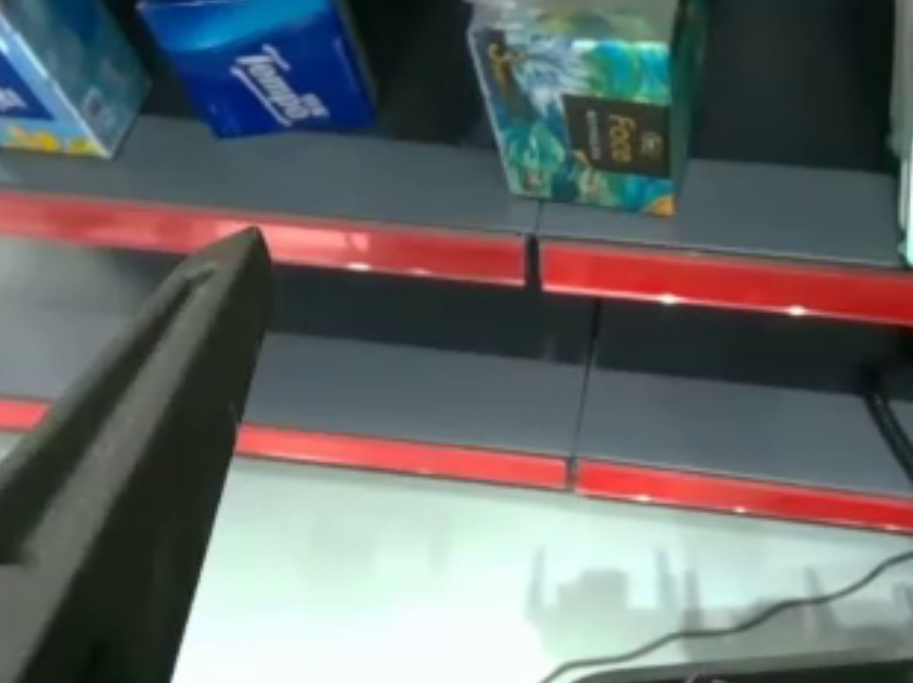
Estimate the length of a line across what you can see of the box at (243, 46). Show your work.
True size ≈ 14.6 cm
Edges: (168, 55), (355, 35)
Size in the image = √((355 - 168)² + (55 - 35)²) = 188 px
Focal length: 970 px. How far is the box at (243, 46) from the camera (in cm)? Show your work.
Distance from the camera = focal length · true size / size in the image = 970 · 14.6 / 188 = 75.3 cm
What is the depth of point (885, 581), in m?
1.116
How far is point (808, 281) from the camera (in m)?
0.728
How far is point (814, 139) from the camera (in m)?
0.790
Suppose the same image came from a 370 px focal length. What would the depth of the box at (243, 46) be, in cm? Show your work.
Distance from the camera = focal length · true size / size in the image = 370 · 14.6 / 188 = 28.7 cm
